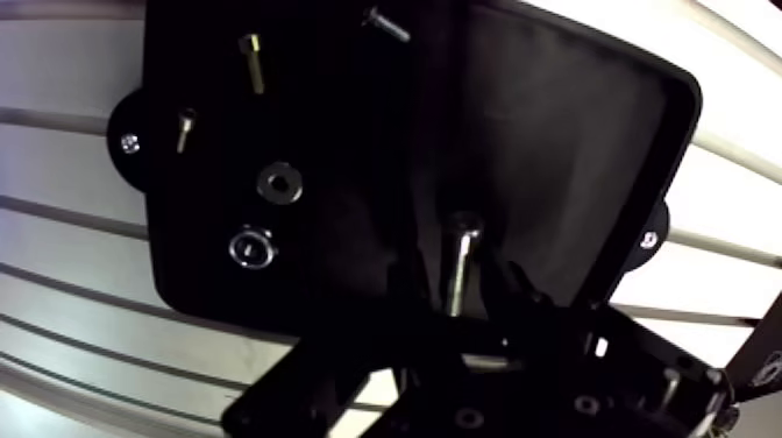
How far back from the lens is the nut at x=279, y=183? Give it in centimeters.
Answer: The nut at x=279, y=183 sits about 16.5 cm away.
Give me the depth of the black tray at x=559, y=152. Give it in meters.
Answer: Roughly 0.158 m.
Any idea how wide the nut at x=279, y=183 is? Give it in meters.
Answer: About 0.017 m across.
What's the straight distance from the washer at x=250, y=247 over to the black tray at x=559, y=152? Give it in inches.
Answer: Roughly 5.0 in.
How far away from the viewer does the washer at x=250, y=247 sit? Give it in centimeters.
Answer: The depth is 17.5 cm.
